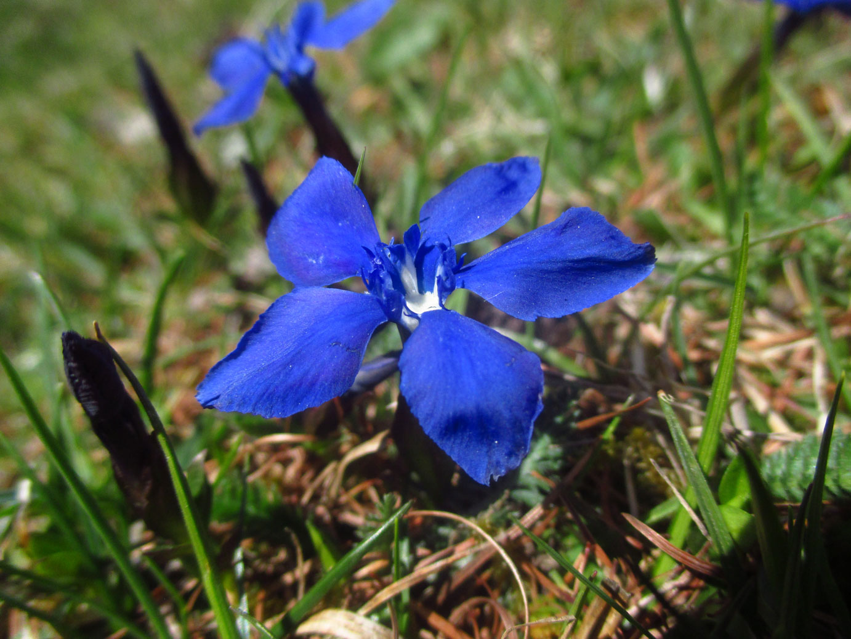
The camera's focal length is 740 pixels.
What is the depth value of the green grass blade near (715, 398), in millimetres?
Maybe 44 mm.
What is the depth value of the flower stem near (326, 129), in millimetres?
Maybe 60 mm.
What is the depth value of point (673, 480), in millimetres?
Maybe 49 mm.
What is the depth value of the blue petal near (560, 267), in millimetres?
Maybe 40 mm.
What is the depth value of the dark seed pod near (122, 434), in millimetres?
Maybe 45 mm.
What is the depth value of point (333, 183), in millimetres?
Maybe 45 mm.
